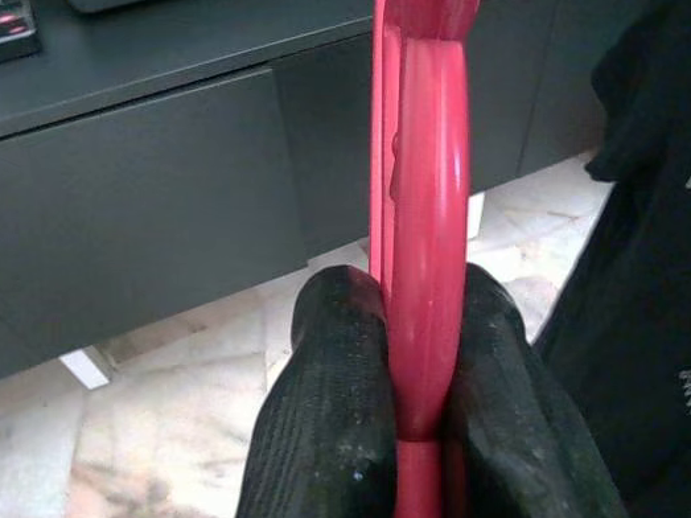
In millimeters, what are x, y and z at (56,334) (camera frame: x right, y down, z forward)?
(-365, 96, 684)

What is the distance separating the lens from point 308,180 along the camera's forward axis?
2.180ft

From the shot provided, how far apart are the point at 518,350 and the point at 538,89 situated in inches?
30.45

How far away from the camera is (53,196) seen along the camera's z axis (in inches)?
21.34

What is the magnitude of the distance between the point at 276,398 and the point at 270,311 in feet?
3.20

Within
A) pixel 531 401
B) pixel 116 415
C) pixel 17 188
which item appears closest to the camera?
pixel 531 401

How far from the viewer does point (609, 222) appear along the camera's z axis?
0.45 metres

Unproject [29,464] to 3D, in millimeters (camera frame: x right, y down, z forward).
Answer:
(-510, 332, 875)

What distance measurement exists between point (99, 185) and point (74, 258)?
0.11m

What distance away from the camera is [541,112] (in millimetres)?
792

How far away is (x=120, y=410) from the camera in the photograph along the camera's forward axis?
3.022ft

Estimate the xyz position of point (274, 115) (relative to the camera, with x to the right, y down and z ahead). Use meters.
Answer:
(-0.076, -0.154, 0.578)

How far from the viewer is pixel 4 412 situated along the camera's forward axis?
3.076 ft

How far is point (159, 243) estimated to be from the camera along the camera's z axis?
25.20 inches

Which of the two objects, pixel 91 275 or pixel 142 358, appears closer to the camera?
pixel 91 275

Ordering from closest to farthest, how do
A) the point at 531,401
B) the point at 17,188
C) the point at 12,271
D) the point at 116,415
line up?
1. the point at 531,401
2. the point at 17,188
3. the point at 12,271
4. the point at 116,415

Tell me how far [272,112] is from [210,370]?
21.46 inches

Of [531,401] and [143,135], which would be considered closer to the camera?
[531,401]

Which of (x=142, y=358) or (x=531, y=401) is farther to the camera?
(x=142, y=358)

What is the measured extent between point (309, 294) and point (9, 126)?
0.51 m

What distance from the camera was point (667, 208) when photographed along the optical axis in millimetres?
340

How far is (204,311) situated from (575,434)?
3.384ft

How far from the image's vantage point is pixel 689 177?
0.32 m
